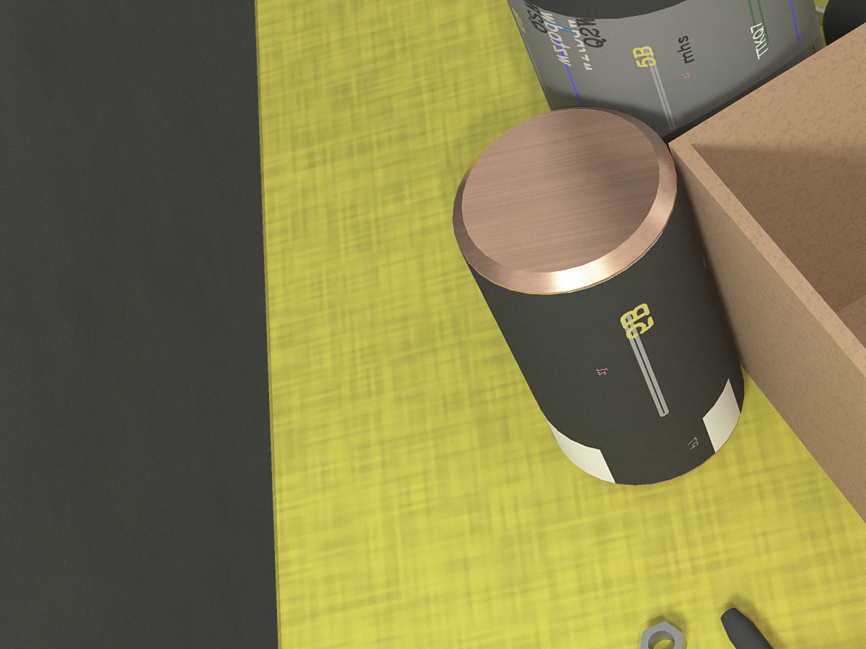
Can you tell if the spot at (172, 133) is closer to the camera than the spot at (832, 252)? (Y/N)

N

is the spot at (235, 135) behind the can @ (602, 292) depth-wise
(Y/N)

Y

I want to know how far the can @ (602, 292) is from the spot at (172, 133). Answer in cm.

68.9 centimeters

Is the spot at (175, 130) at a shallower depth than the spot at (494, 335)? (Y/N)

N

Estimate the distance from the camera to the spot at (686, 387). Answer in cm.

56.9 centimeters

How far does the camera sit from the spot at (771, 561), in cm?

58.2 centimeters

